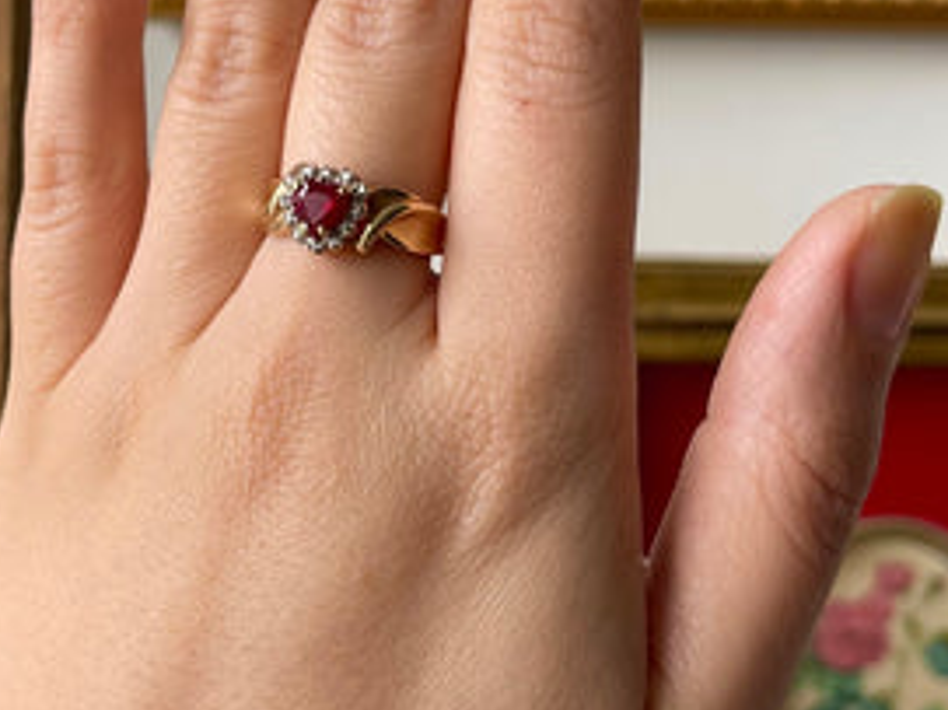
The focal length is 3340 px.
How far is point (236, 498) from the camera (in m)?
0.378
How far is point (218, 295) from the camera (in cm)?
39.4
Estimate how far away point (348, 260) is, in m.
0.383
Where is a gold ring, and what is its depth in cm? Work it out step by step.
Location: (351, 215)
Endpoints: (271, 201), (442, 232)
Size in pixels = √((442 - 271)² + (232 - 201)²) = 174 px
Real size ≈ 2.0 cm
Depth = focal length · real size / size in pixels = 3340 · 2.0 / 174 = 38.4 cm
